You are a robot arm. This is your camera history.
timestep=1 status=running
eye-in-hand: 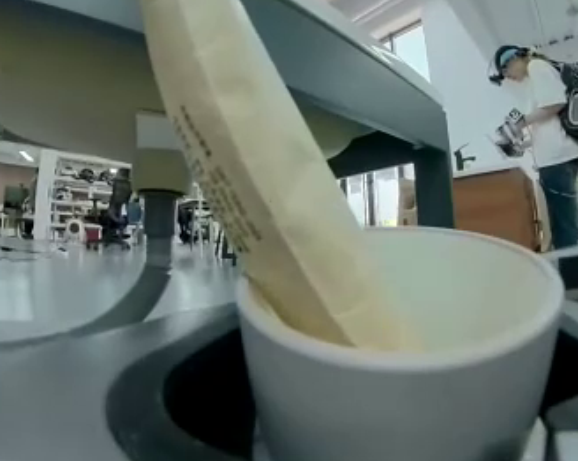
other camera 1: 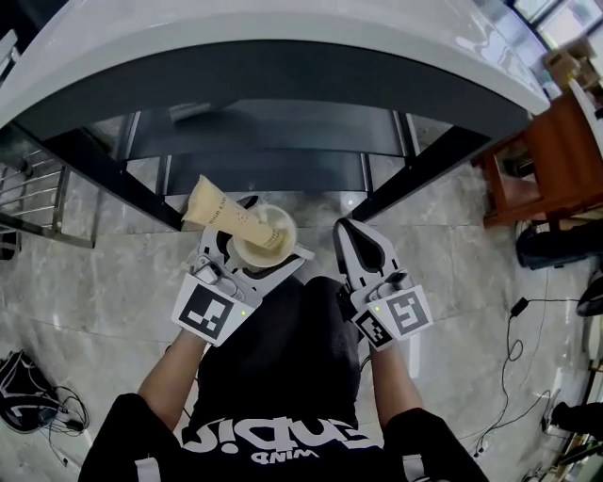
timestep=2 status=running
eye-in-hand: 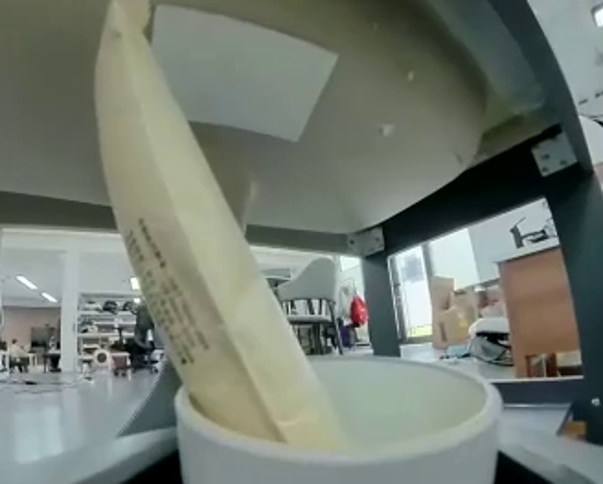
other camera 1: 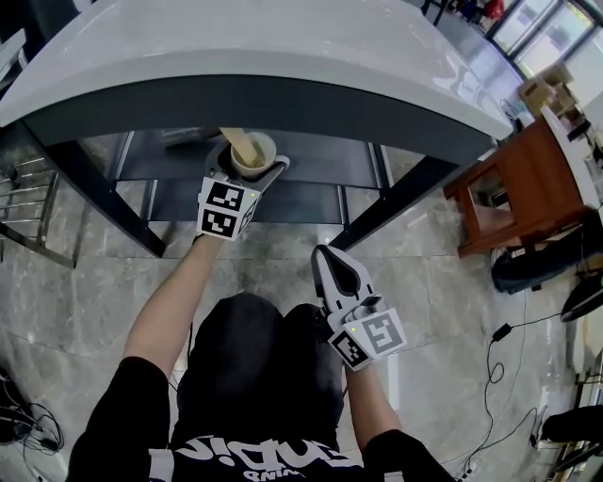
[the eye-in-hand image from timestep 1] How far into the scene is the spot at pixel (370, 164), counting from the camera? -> 0.48 m.
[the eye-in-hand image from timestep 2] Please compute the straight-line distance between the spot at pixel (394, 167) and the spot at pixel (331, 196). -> 0.06 m.
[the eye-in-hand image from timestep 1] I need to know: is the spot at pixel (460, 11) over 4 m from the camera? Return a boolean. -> False
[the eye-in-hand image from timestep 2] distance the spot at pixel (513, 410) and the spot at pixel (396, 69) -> 0.35 m.
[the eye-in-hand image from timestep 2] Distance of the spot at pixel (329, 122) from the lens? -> 0.16 m.
